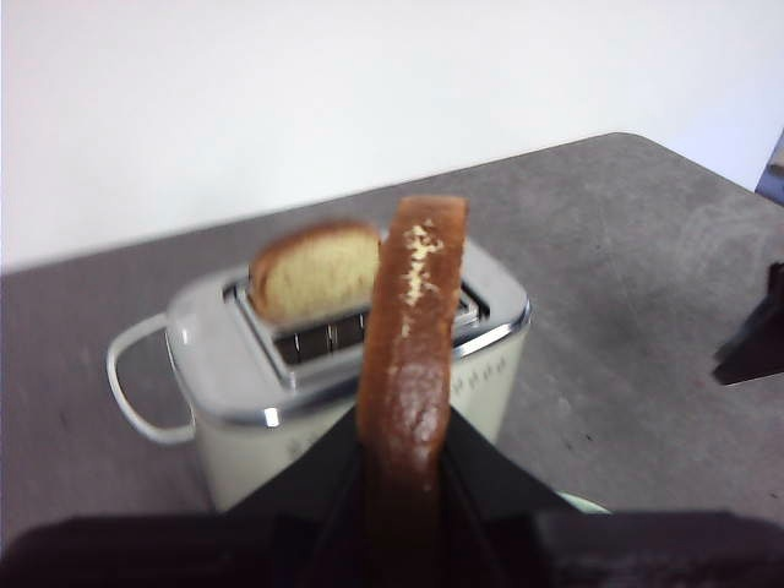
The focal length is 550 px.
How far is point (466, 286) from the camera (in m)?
0.434
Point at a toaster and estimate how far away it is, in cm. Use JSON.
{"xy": [265, 386], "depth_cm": 34.2}
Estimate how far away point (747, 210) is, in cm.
93.3
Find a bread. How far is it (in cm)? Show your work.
Location: (316, 272)
Edges: (305, 228), (326, 314)
Apparent span = √((326 − 305)² + (314 − 228)²) = 89 px
Real span ≈ 6.4 cm
Depth = focal length × real span / apparent span = 550 × 6.4 / 89 = 39.6 cm
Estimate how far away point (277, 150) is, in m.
0.800
